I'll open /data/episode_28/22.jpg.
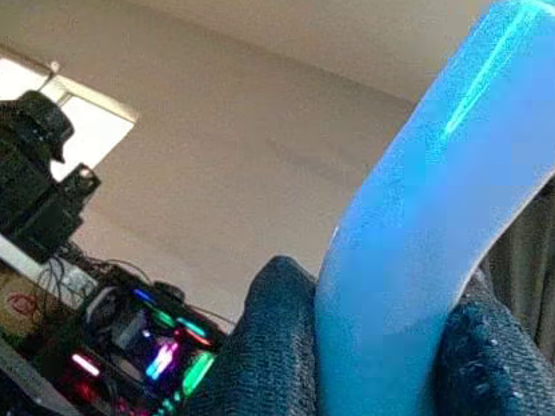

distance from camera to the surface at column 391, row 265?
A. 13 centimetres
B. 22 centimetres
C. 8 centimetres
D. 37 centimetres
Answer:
C.
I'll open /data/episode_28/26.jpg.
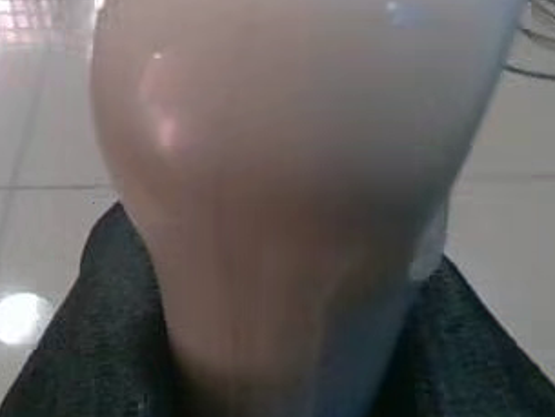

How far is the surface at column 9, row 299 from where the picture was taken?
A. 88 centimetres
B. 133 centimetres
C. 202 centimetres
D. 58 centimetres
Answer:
A.
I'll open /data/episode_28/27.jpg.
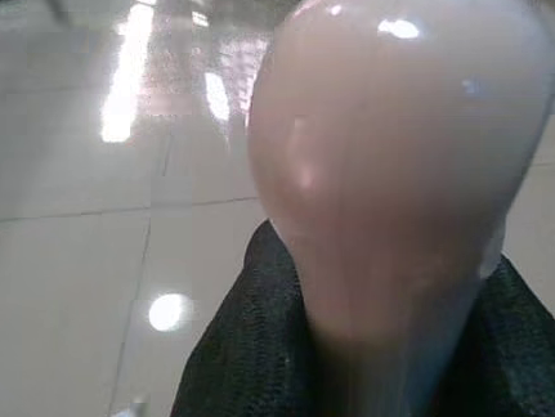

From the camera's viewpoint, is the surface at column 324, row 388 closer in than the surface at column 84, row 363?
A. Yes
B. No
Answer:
A.
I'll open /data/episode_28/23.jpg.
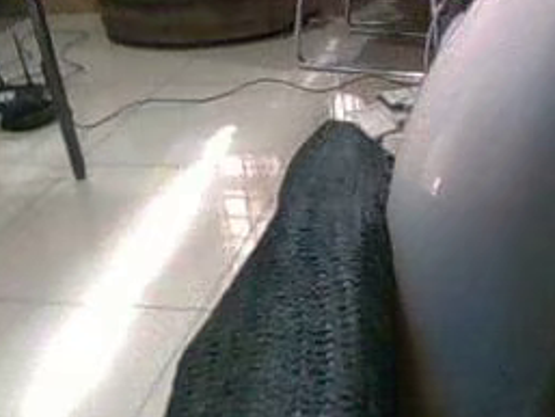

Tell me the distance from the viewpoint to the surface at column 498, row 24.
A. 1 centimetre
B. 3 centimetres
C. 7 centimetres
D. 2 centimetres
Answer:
C.
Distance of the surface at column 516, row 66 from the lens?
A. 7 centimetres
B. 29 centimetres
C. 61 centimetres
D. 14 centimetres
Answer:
A.
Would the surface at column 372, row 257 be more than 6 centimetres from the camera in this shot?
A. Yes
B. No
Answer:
A.
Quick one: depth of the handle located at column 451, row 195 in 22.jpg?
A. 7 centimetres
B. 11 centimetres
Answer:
A.
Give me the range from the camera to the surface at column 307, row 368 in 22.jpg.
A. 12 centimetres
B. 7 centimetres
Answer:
B.
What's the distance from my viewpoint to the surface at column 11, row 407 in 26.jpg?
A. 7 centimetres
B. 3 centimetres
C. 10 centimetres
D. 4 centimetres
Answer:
A.
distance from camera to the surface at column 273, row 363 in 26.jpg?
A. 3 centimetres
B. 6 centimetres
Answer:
B.
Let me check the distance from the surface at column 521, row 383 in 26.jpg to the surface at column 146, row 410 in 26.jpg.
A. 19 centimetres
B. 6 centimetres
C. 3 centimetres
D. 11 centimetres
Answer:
C.
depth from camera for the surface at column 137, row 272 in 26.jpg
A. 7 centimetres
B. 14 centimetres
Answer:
A.
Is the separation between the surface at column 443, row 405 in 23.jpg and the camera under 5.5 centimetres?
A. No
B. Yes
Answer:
A.
